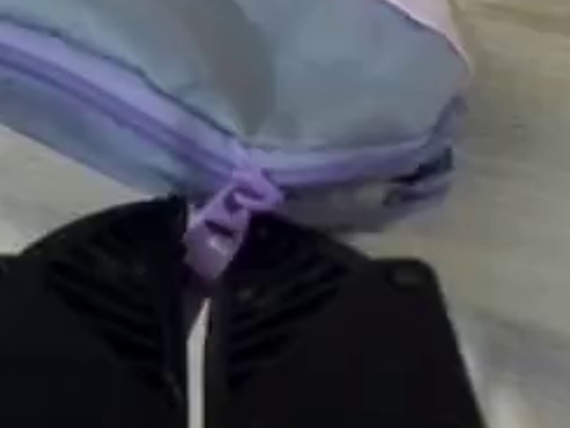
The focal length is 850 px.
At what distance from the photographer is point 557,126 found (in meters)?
0.264

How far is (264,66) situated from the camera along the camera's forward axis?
0.209 m

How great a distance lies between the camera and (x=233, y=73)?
204mm

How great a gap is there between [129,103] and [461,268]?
138 millimetres

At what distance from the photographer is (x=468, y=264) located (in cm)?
28.8

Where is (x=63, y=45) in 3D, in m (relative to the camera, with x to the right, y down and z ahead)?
(-0.055, -0.042, 0.204)

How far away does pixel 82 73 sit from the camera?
201 mm

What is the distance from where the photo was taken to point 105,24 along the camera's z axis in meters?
0.203

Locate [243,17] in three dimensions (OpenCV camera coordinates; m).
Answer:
(-0.011, -0.050, 0.215)

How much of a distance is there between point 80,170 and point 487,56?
150 mm

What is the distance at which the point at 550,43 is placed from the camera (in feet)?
0.839

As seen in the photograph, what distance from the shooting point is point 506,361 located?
298mm

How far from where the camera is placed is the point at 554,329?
0.290 metres

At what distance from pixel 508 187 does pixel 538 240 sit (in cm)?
2.0

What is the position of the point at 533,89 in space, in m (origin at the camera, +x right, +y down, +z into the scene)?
(0.074, -0.038, 0.262)
